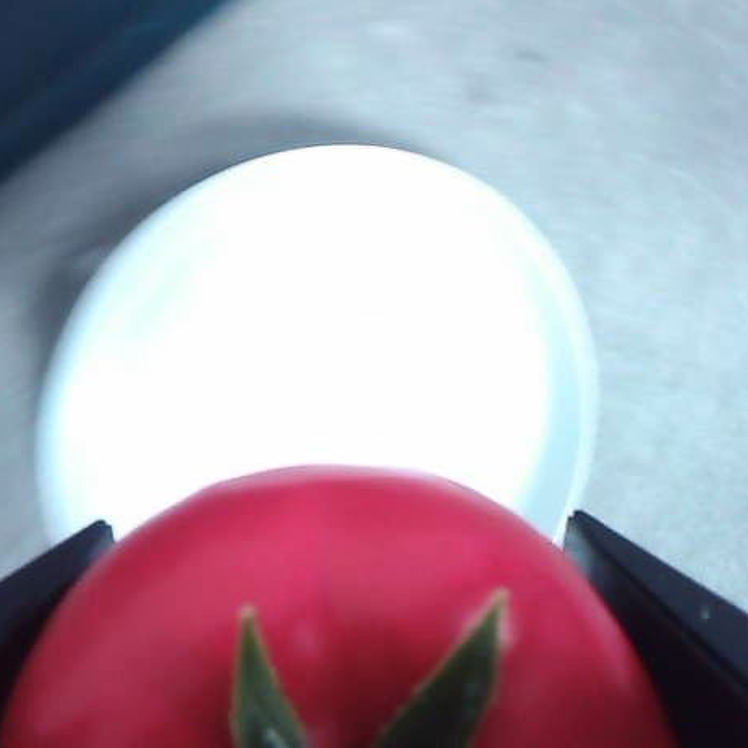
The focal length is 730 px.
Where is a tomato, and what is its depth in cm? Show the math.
Position in the image: (340, 611)
Edge pixels: (59, 607), (606, 607)
Apparent size = 606 - 59 = 547 px
Real size ~ 6.3 cm
Distance = focal length * real size / apparent size = 730 * 6.3 / 547 = 8.4 cm
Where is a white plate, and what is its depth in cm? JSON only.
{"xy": [318, 329], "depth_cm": 25.5}
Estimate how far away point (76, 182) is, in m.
0.231
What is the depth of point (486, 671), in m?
0.071
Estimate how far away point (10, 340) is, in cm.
23.1
